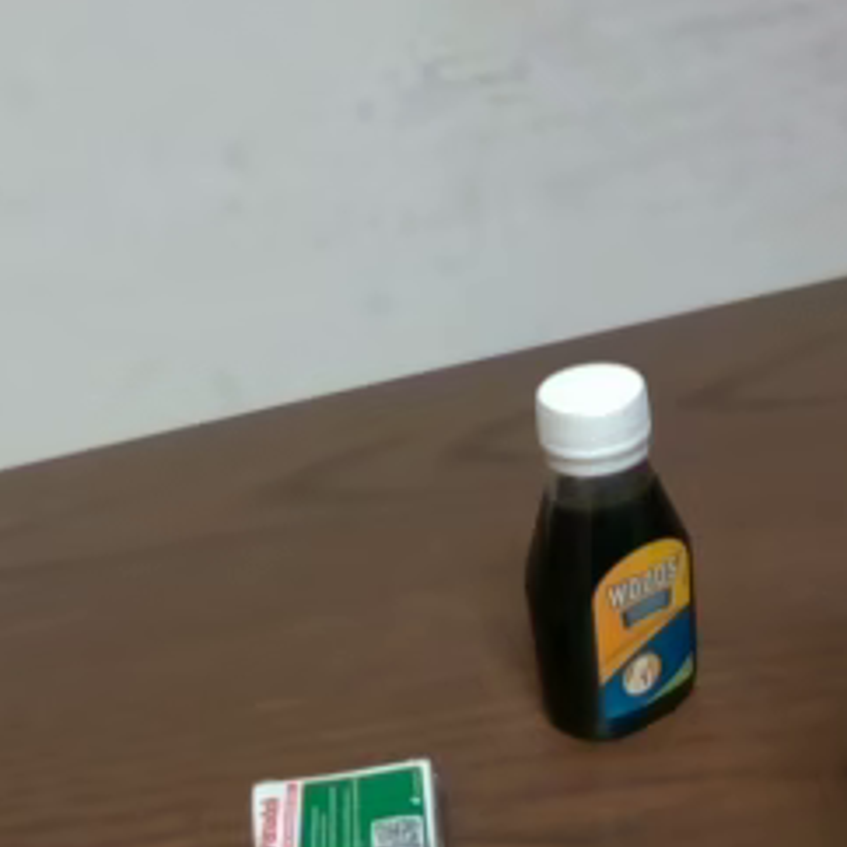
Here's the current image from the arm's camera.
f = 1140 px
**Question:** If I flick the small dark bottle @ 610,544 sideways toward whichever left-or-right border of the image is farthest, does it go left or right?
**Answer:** Left

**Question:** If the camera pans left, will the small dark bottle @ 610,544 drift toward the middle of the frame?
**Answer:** No

